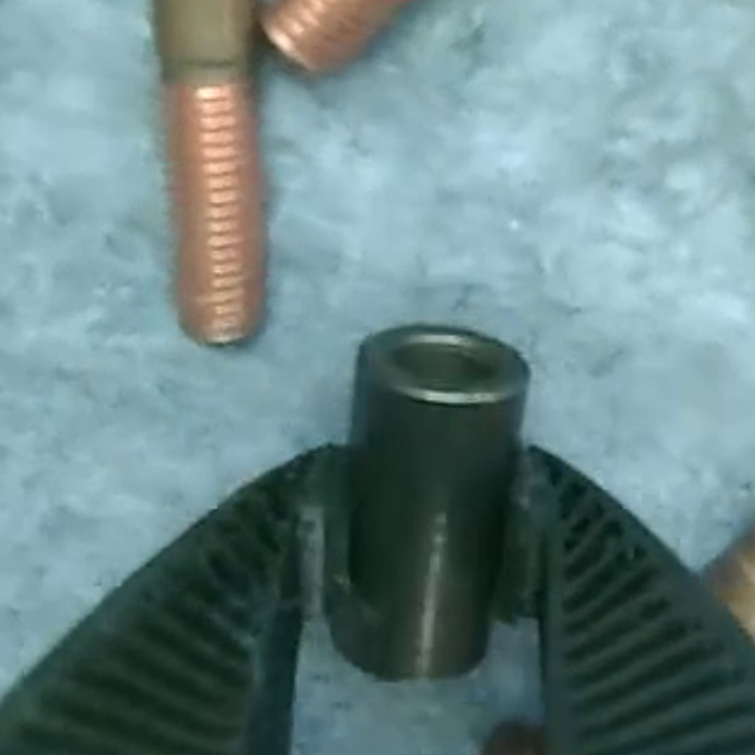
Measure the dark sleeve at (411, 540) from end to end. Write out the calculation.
True span ~ 3.5 cm
Opposite edges: (392, 678), (441, 327)
Apparent span = sqrt((441 - 392)**2 + (678 - 327)**2) = 354 px
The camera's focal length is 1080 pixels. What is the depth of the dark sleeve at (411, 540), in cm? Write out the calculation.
Depth = focal length * true span / apparent span = 1080 * 3.5 / 354 = 10.7 cm
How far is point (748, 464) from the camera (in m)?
0.121
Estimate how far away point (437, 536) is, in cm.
10.5
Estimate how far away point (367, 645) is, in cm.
10.9
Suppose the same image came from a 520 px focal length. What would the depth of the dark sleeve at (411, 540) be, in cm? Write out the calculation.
Depth = focal length * true span / apparent span = 520 * 3.5 / 354 = 5.1 cm
